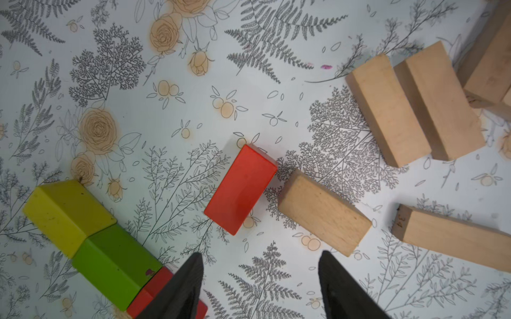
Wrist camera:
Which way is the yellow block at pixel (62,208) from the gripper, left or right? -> left
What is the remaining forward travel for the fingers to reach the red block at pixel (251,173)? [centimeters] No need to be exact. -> 5 cm
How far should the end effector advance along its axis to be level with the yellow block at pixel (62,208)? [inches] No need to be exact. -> 2 in
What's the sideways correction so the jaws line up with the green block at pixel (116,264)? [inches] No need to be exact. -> 5 in left
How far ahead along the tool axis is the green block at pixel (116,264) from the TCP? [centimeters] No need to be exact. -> 3 cm
